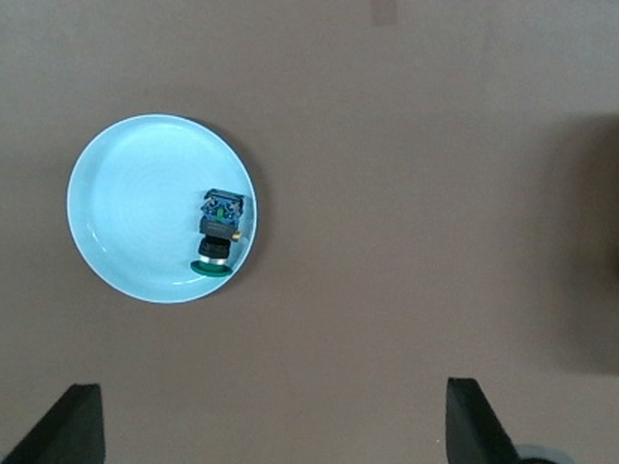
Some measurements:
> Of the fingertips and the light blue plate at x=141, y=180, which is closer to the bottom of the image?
the fingertips
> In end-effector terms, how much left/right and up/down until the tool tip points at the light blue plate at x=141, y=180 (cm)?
left 16.0 / up 1.8
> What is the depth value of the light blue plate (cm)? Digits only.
56.8
